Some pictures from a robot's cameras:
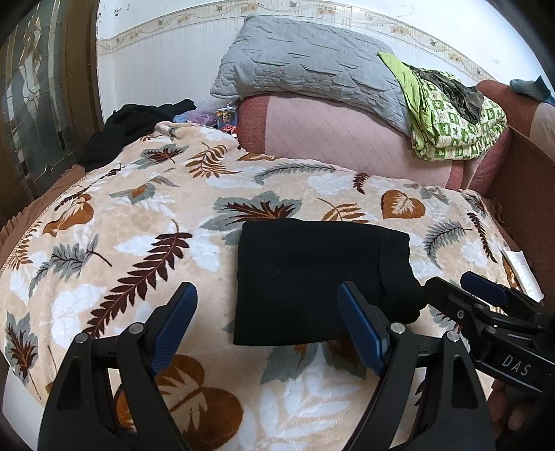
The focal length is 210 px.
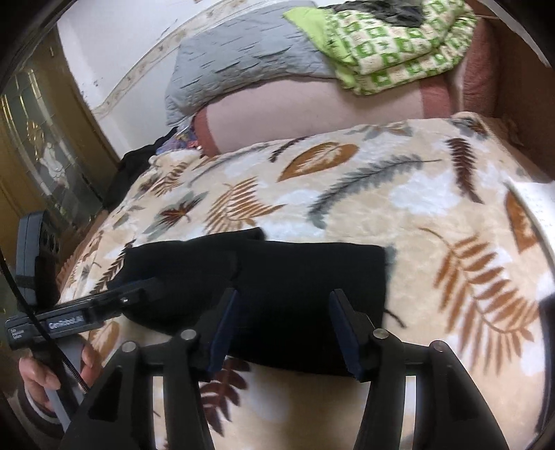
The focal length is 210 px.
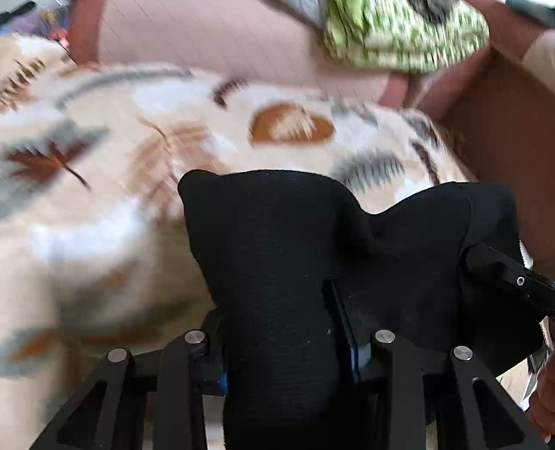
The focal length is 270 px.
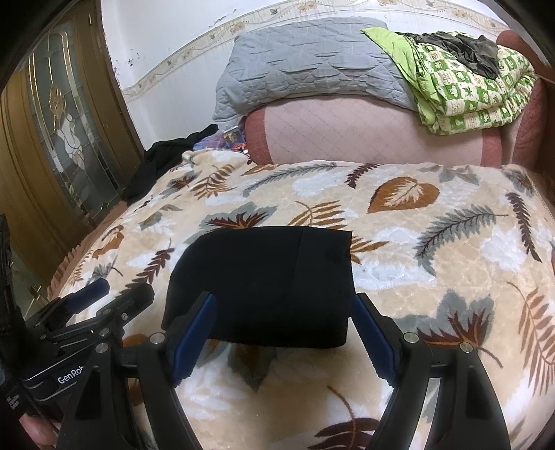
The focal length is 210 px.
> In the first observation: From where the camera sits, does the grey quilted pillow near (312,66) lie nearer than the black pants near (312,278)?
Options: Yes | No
No
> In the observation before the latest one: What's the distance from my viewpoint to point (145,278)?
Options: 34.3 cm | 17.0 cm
17.0 cm
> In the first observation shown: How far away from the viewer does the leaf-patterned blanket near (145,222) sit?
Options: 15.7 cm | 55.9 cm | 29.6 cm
29.6 cm
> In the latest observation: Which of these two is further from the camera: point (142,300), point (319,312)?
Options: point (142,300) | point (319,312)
point (319,312)
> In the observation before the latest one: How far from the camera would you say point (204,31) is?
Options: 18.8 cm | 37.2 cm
37.2 cm
